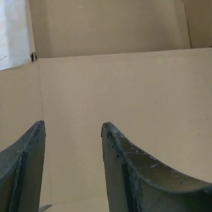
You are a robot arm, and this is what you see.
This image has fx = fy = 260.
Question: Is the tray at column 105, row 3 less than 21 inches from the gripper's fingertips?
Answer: yes

